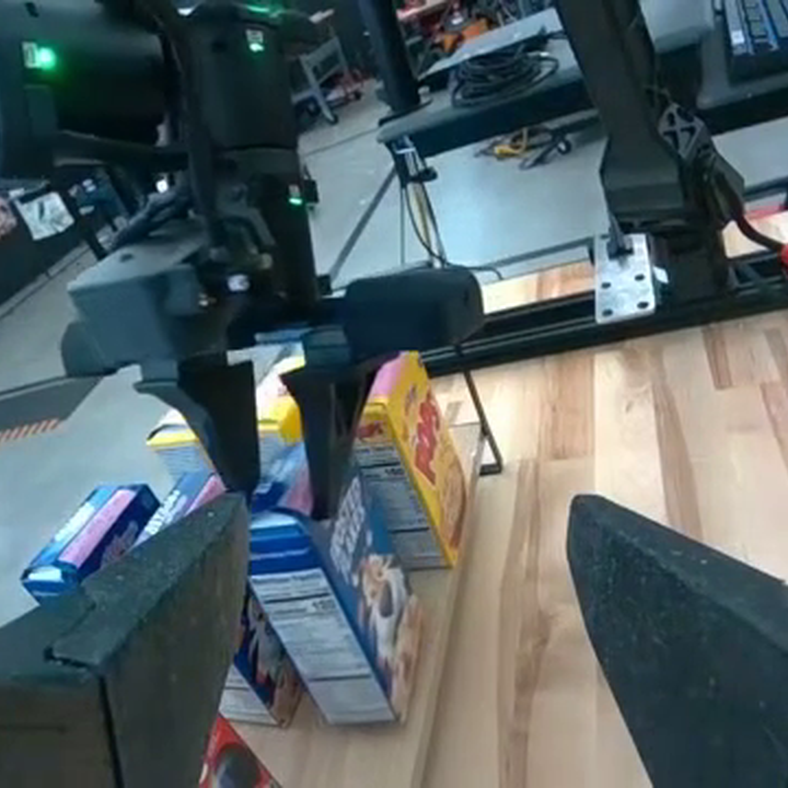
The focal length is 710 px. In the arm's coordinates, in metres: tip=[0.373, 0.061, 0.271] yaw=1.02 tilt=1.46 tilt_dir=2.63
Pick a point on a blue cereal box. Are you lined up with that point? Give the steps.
Blue cereal box: pixel (99, 535)
Spot straight below the gripper: below the image
Error right in the image ≈ -0.188 m
Error up in the image ≈ 0.209 m
Image right, in the arm's axes = (cos(yaw), sin(yaw)) = (cos(1.02), sin(1.02)) = (0.523, 0.852)
Image up, in the arm's axes = (-sin(yaw), cos(yaw)) = (-0.852, 0.523)
Move = error right · image right + error up · image up = -0.188 · (0.523, 0.852) + 0.209 · (-0.852, 0.523) = (-0.276, -0.051) m
Goal = tip + move = (0.373, 0.061) + (-0.276, -0.051) = (0.097, 0.010) m
Distance to move = √((-0.276)² + (-0.051)²) = 0.281 m
Lined up (within 0.02 m)? 0.281 ≥ 0.02, so no
